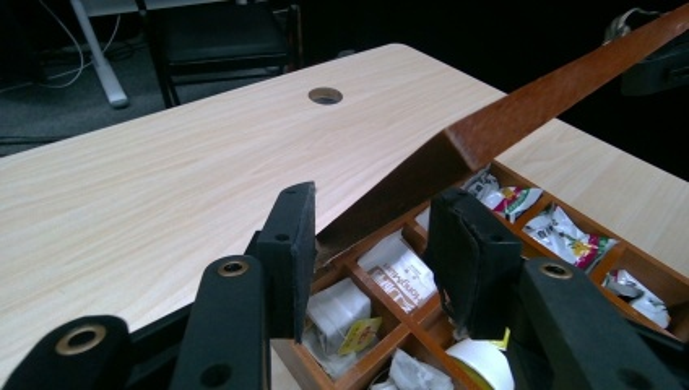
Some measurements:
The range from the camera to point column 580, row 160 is 44.7 cm.
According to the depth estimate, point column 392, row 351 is 21.2 cm from the camera.
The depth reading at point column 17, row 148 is 123.8 cm.
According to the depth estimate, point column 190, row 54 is 101.8 cm from the camera.
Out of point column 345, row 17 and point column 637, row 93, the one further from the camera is point column 345, row 17.
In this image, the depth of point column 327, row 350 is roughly 21.8 cm.
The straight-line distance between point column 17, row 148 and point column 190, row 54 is 78.4 cm.
